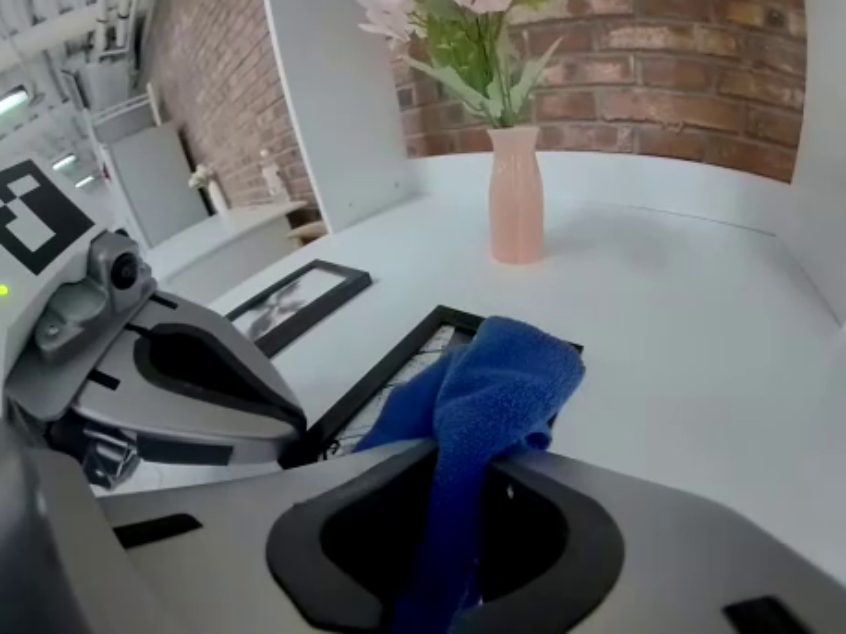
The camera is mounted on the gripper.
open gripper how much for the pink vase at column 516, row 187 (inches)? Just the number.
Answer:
1.9
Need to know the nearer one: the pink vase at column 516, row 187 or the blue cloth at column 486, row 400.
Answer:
blue cloth
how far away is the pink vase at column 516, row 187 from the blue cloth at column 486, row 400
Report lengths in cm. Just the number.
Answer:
20.6
